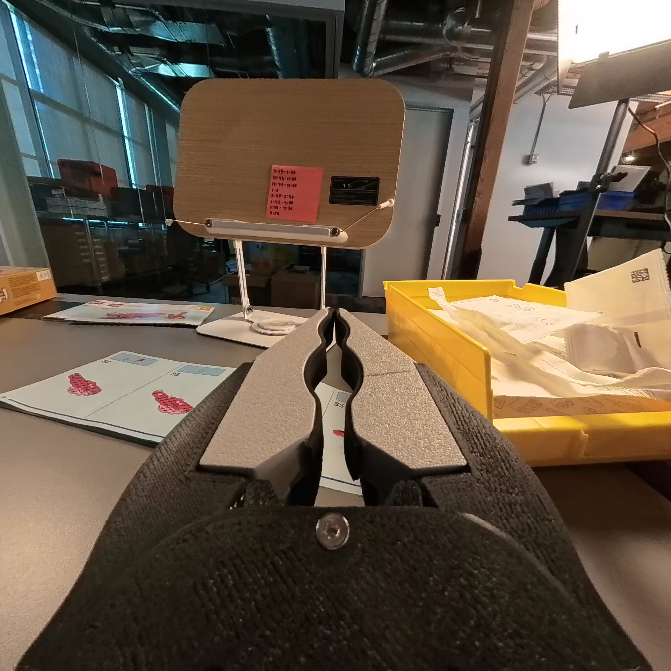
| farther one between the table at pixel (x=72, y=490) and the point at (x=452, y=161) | point at (x=452, y=161) |
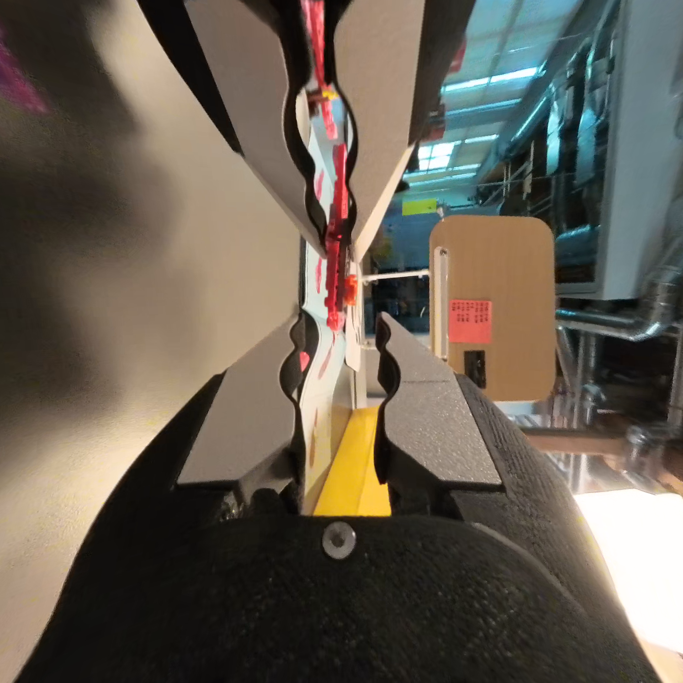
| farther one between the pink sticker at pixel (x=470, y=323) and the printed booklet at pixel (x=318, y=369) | pink sticker |
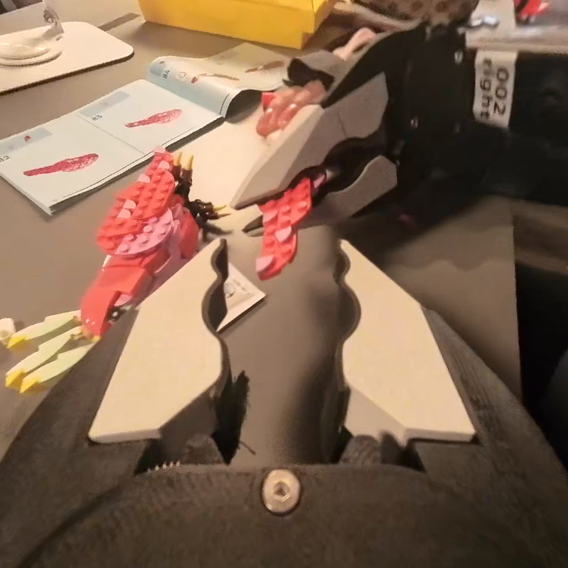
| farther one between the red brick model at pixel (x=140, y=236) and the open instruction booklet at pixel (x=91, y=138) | open instruction booklet |
